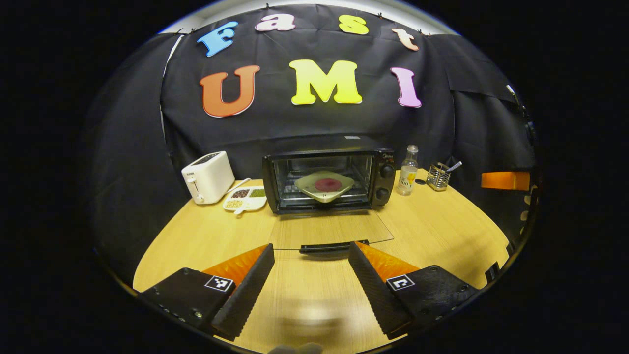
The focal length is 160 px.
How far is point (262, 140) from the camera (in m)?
0.625
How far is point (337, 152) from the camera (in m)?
0.332
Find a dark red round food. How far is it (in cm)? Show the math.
Location: (328, 185)
Opposite edges: (314, 184), (341, 184)
Apparent size = 341 − 314 = 27 px
Physical size ≈ 7.4 cm
Depth = focal length × physical size / apparent size = 160 × 7.4 / 27 = 43.9 cm
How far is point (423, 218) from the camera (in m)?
0.346
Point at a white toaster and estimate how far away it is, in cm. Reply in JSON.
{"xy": [208, 173], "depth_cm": 41.7}
